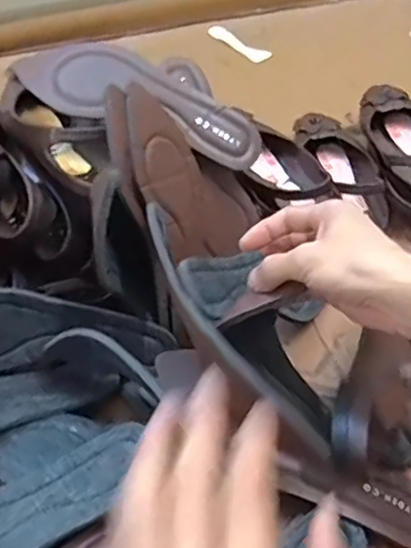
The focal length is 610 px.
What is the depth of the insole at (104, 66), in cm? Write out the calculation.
Edge pixels: (12, 64), (261, 145)
Physical size ≈ 25.1 cm
Apparent size = √((261 - 12)² + (145 - 64)²) = 262 px
Depth = focal length · physical size / apparent size = 610 · 25.1 / 262 = 58.4 cm
